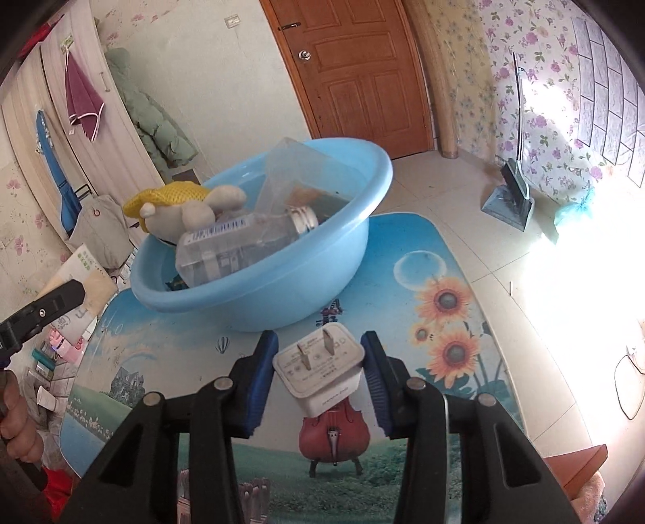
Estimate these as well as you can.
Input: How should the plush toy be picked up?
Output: Close the grip gently around its soft body and lift it slowly so nothing beside it gets dragged along.
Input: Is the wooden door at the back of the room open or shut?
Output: Shut
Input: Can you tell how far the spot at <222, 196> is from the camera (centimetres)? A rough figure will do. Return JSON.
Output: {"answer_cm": 17}
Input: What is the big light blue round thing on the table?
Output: It is a plastic basin with a few items in it.
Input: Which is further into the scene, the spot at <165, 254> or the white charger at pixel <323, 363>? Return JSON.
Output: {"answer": "spot at <165, 254>"}
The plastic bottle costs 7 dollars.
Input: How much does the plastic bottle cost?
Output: 7 dollars
